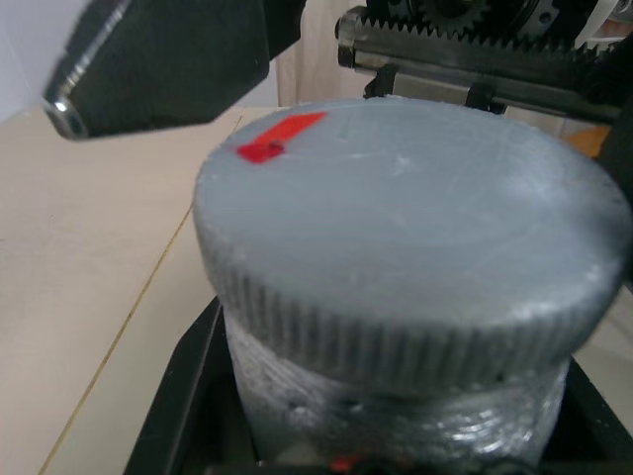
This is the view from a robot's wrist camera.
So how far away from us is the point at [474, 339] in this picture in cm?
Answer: Approx. 4.6cm
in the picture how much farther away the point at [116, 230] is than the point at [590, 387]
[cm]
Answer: Approx. 29.6cm
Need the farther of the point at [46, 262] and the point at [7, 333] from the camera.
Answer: The point at [46, 262]
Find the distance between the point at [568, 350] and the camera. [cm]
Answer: Approx. 5.1cm
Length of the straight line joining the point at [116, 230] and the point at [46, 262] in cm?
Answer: Approx. 6.1cm
